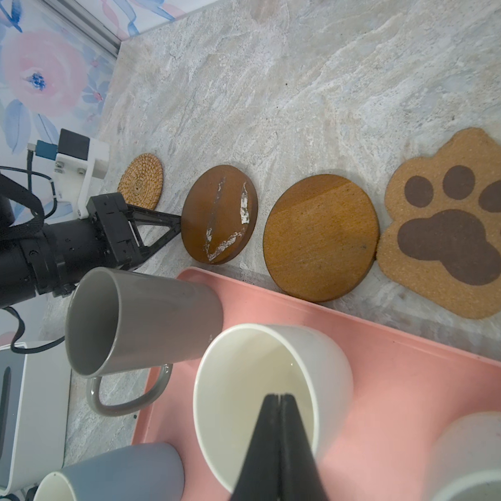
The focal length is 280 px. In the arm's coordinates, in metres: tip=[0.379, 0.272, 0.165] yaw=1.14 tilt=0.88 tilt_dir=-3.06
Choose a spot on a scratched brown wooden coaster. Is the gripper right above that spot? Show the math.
Scratched brown wooden coaster: pixel (219, 213)
Where the gripper would land: (372, 366)
Gap right in the picture ~ -0.154 m
Gap up in the picture ~ 0.145 m
Picture right, in the arm's axes = (cos(yaw), sin(yaw)) = (cos(1.14), sin(1.14)) = (0.418, 0.909)
Picture up, in the arm's axes = (-sin(yaw), cos(yaw)) = (-0.909, 0.418)
Move = gap right * picture right + gap up * picture up = -0.154 * (0.418, 0.909) + 0.145 * (-0.909, 0.418) = (-0.196, -0.079) m
Goal = tip + move = (0.379, 0.272) + (-0.196, -0.079) = (0.183, 0.193) m
Distance to move = sqrt((-0.196)**2 + (-0.079)**2) = 0.211 m
Lined up (within 0.02 m)? 0.211 >= 0.02, so no
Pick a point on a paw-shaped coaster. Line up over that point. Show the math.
Paw-shaped coaster: pixel (480, 226)
Where the gripper would land: (372, 366)
Gap right in the picture ~ 0.081 m
Gap up in the picture ~ 0.089 m
Picture right, in the arm's axes = (cos(yaw), sin(yaw)) = (cos(1.14), sin(1.14)) = (0.418, 0.909)
Picture up, in the arm's axes = (-sin(yaw), cos(yaw)) = (-0.909, 0.418)
Move = gap right * picture right + gap up * picture up = 0.081 * (0.418, 0.909) + 0.089 * (-0.909, 0.418) = (-0.047, 0.111) m
Goal = tip + move = (0.379, 0.272) + (-0.047, 0.111) = (0.332, 0.383) m
Distance to move = sqrt((-0.047)**2 + 0.111**2) = 0.121 m
Lined up before the move (within 0.02 m)? 0.121 >= 0.02, so no
